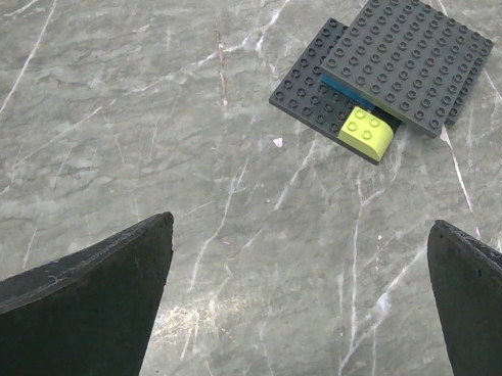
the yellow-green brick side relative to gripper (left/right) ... Right
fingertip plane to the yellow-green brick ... 21.9 cm
